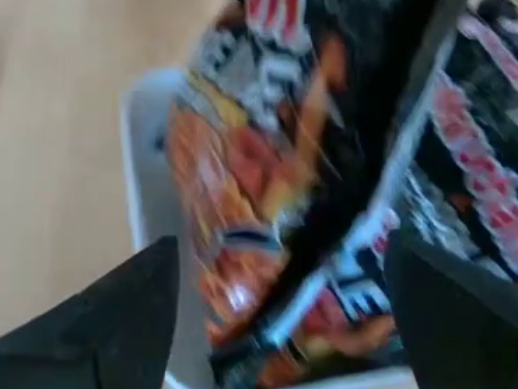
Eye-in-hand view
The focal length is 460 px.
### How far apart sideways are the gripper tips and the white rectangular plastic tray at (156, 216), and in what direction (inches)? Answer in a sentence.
Measured sideways from the fingers, the position of the white rectangular plastic tray at (156, 216) is 2.0 in to the left.

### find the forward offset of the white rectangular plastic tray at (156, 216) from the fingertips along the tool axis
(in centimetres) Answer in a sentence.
Looking down the gripper's axis, the fingertips are behind the white rectangular plastic tray at (156, 216) by 12.6 cm.

